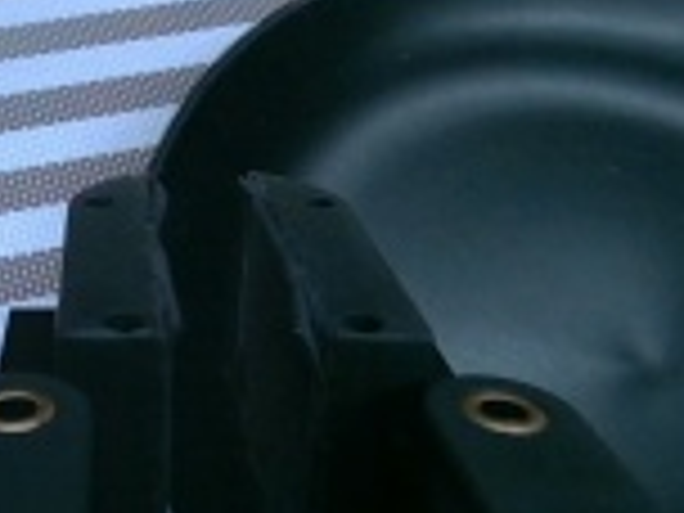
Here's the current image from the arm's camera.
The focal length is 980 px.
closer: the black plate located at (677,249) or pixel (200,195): pixel (200,195)
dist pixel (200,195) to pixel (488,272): 6cm
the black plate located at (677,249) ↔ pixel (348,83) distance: 8cm
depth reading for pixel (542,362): 21cm
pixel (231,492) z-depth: 17cm
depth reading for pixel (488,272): 22cm
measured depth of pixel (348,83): 22cm
